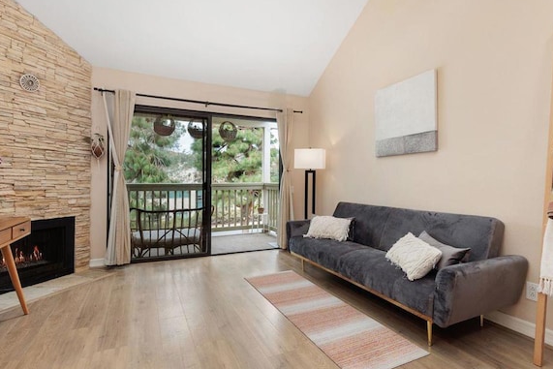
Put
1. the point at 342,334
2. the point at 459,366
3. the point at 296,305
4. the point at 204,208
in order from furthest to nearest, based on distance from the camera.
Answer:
the point at 204,208, the point at 296,305, the point at 342,334, the point at 459,366

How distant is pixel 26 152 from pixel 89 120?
81 cm

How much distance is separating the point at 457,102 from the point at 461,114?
0.12 meters

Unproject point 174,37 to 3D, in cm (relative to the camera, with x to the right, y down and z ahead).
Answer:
(-119, -172, 348)

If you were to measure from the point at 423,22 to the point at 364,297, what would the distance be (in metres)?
2.67

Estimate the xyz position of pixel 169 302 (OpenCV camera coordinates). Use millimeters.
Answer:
(-929, 1031, 2625)

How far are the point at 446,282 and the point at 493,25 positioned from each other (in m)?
1.98

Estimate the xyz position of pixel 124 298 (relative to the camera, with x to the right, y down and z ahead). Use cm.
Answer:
(-137, 103, 272)

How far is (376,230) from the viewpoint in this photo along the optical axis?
317 cm

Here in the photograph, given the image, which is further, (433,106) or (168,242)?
(168,242)

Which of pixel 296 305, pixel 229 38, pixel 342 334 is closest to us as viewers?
pixel 342 334

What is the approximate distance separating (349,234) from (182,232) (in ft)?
7.48

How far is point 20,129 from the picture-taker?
2915 millimetres

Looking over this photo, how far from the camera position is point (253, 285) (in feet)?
10.1

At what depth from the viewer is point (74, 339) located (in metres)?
2.04

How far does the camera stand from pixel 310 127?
4.95 m

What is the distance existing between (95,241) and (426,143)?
154 inches

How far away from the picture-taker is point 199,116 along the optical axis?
418 centimetres

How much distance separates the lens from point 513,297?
209 cm

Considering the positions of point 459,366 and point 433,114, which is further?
point 433,114

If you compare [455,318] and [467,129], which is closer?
[455,318]

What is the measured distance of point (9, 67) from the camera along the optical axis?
2811mm

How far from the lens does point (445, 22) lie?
2621 mm
